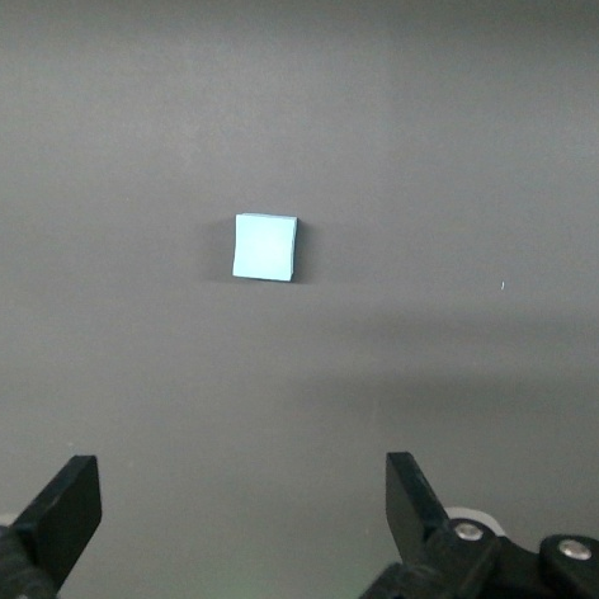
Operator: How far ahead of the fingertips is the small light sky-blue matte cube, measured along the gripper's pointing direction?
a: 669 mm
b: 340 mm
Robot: b
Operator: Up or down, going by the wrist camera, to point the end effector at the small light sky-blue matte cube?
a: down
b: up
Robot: b
